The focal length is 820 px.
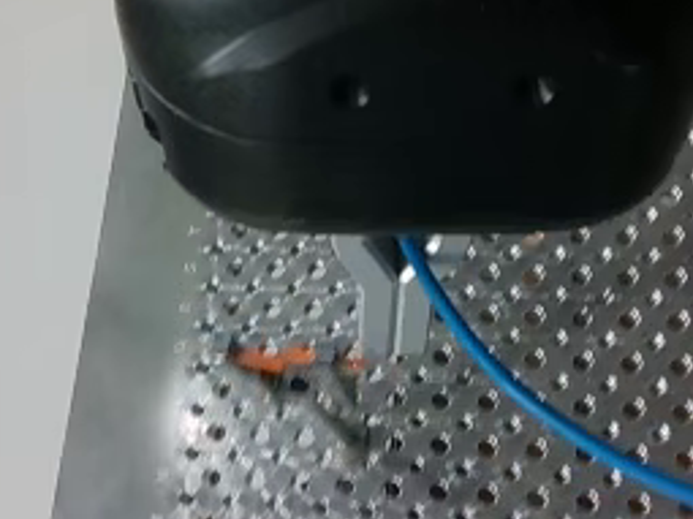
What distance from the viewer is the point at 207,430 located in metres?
0.370

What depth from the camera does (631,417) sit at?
35.1cm

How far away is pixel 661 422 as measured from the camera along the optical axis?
0.348 metres

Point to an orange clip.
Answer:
(264, 357)

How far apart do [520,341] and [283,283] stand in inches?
4.40

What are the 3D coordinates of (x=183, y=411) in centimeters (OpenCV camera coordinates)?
(-7.5, 7.0, 37.5)

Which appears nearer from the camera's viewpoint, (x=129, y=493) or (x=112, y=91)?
(x=129, y=493)

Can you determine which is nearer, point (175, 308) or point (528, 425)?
point (528, 425)

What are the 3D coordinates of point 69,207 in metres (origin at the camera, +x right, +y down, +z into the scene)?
(-0.142, -0.026, 0.421)

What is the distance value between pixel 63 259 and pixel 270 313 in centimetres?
11.1

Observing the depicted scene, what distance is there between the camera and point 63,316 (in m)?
0.399

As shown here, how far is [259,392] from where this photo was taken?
373 mm

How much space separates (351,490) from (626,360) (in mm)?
131

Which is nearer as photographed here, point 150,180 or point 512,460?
point 512,460

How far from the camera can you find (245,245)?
40.0cm

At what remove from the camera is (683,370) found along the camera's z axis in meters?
0.358

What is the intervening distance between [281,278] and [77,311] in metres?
0.102

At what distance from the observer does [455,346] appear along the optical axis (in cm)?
37.1
